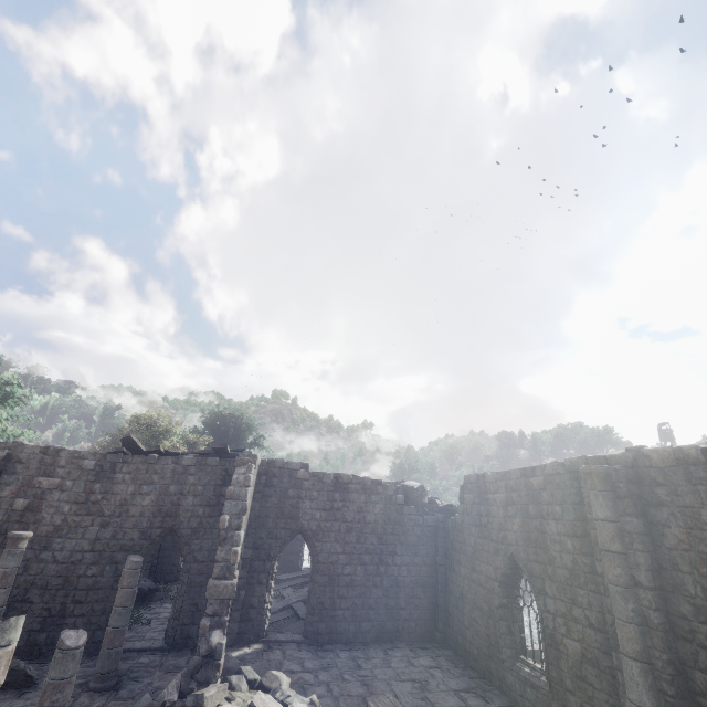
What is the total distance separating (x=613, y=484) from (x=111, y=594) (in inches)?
679

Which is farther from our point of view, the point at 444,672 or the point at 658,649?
the point at 444,672

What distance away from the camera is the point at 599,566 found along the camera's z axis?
8.67 meters

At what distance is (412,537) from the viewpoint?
1662 centimetres

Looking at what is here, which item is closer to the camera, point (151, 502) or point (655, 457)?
point (655, 457)

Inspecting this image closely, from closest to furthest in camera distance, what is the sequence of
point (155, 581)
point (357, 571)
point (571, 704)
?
point (571, 704), point (357, 571), point (155, 581)

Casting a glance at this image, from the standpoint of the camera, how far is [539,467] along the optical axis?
1138 cm

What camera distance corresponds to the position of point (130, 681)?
1081 cm

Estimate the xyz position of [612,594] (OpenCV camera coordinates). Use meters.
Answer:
(5.91, 5.51, 8.06)

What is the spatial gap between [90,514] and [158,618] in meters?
6.33

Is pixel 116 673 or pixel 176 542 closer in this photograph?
pixel 116 673

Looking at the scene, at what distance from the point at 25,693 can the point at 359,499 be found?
12.0 metres

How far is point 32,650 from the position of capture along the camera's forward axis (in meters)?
12.3

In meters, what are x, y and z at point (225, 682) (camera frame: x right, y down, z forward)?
(-3.38, 8.70, 9.36)

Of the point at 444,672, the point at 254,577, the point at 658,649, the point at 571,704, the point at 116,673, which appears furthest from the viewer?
the point at 254,577

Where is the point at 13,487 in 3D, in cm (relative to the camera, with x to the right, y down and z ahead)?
(-1325, 524, 1379)

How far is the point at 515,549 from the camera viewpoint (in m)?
11.9

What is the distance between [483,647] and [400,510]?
5.74 m

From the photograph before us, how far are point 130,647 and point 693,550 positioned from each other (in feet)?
57.2

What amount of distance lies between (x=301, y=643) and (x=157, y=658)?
5176 mm

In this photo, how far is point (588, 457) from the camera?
31.7 feet

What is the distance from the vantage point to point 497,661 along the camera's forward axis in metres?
12.0

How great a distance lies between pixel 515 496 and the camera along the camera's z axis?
40.3 ft
